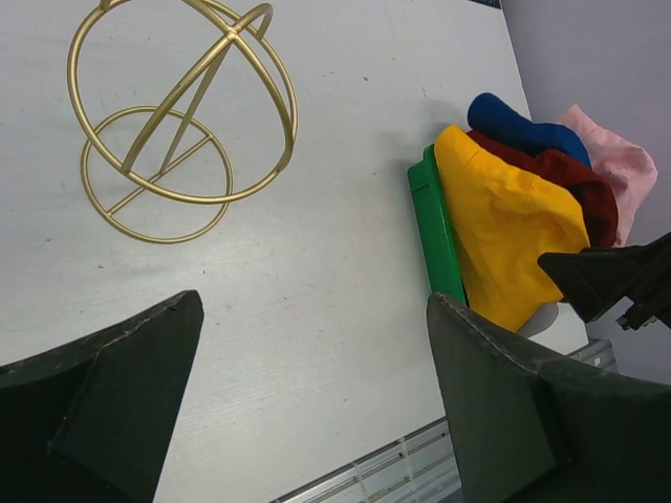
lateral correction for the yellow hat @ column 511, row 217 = right
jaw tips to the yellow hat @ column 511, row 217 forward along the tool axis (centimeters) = 25.3
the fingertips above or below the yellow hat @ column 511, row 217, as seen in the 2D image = below
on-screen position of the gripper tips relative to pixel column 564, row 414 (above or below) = above
